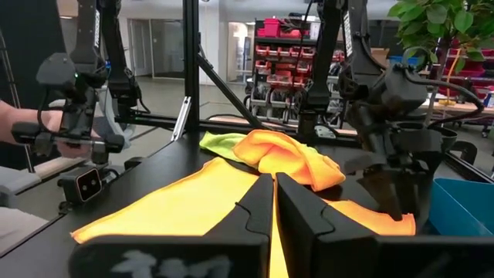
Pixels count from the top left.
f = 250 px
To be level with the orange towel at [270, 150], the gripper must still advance 38.7 cm.
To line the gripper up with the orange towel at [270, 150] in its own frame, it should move 3.6 cm right and 15.0 cm down.
